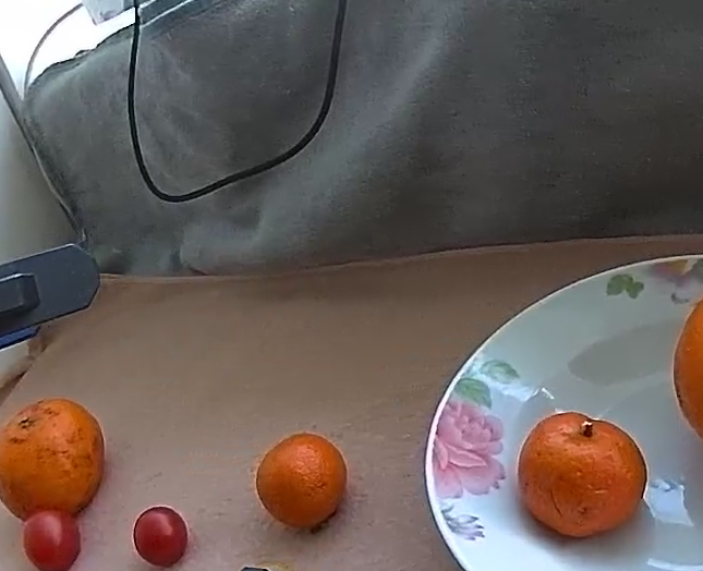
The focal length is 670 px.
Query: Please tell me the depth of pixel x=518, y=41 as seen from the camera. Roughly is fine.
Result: 11 inches.
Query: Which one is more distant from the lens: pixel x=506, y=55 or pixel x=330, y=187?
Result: Pixel x=330, y=187.
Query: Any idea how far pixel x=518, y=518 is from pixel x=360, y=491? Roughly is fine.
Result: 3 inches.
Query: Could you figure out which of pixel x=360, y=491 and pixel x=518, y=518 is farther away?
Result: Pixel x=360, y=491.
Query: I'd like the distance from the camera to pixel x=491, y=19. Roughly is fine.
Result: 11 inches.
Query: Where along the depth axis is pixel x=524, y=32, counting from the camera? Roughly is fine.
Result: 10 inches.
